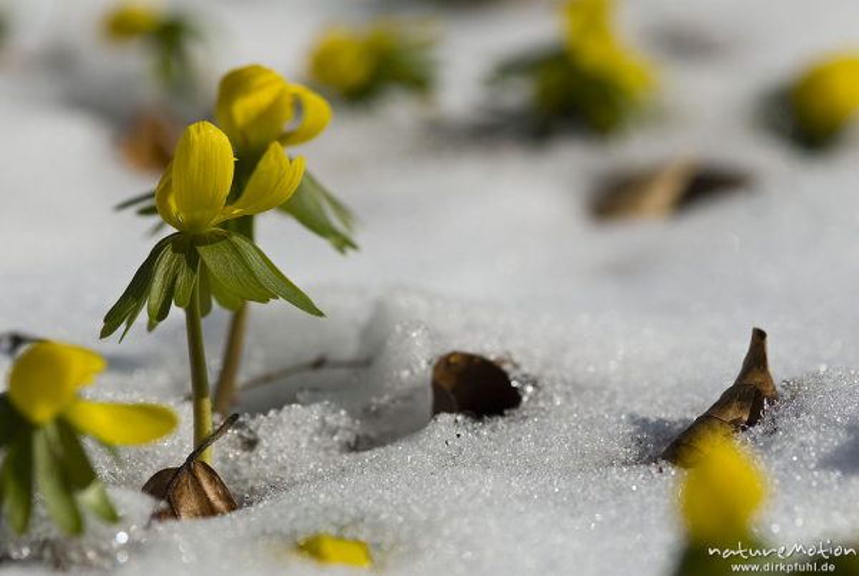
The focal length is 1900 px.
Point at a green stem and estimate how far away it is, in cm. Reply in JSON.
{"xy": [198, 374], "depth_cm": 37.2}
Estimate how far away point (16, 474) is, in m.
0.32
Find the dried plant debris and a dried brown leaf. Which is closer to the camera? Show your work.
Dried plant debris: at (665, 189), depth ≈ 63.1 cm
Dried brown leaf: at (729, 406), depth ≈ 39.0 cm
Comparison: 39.0 < 63.1
Closer to the camera: dried brown leaf
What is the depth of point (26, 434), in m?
0.33
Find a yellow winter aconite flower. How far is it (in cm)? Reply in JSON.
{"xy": [60, 399], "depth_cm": 32.4}
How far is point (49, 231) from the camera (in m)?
0.61
